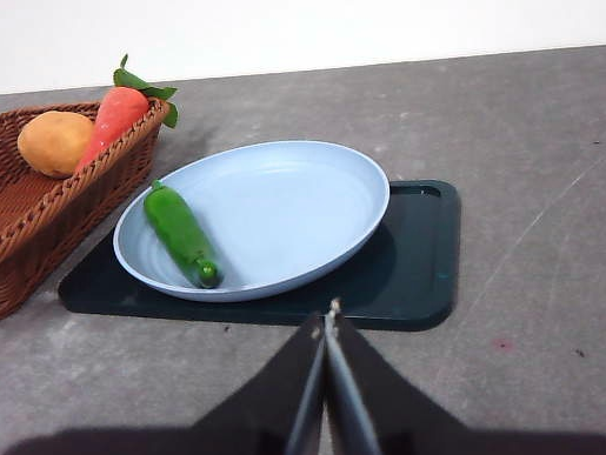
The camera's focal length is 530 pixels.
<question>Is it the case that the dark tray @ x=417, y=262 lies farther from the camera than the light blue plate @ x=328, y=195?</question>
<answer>No</answer>
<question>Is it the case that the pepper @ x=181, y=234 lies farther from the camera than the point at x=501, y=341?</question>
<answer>Yes</answer>
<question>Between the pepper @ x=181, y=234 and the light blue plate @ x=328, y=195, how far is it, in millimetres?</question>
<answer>123</answer>
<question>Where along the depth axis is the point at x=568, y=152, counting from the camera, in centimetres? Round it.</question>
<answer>44</answer>
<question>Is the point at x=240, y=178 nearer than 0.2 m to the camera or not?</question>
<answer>No</answer>
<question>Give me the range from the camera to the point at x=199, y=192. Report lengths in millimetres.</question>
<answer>447</answer>
